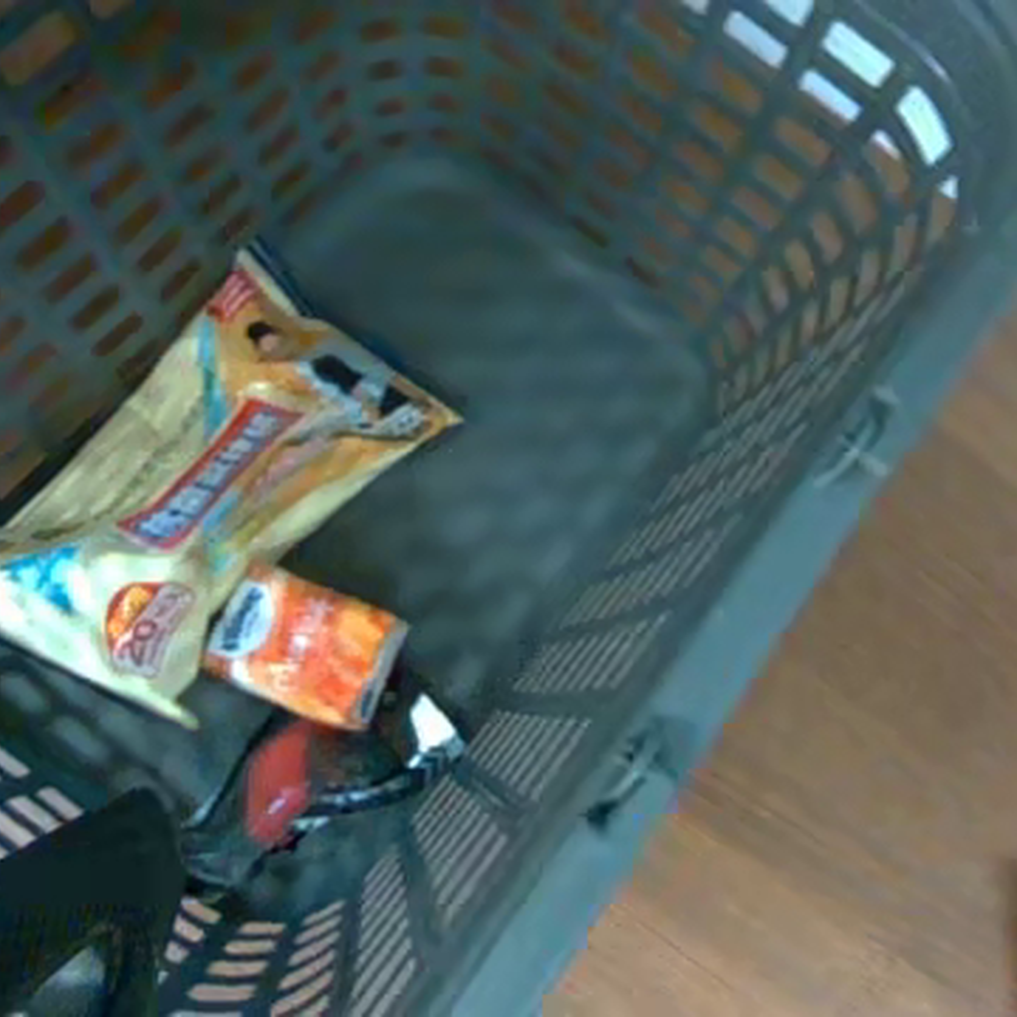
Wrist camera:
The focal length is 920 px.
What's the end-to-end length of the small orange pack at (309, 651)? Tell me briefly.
close to 7.2 cm

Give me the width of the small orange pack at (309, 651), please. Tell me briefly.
The small orange pack at (309, 651): about 5.0 cm.

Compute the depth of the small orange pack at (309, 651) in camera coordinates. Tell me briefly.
About 37.3 cm.

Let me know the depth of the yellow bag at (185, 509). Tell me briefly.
It's 37.8 cm away.

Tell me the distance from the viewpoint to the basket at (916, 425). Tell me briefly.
Looks like 23.4 cm.

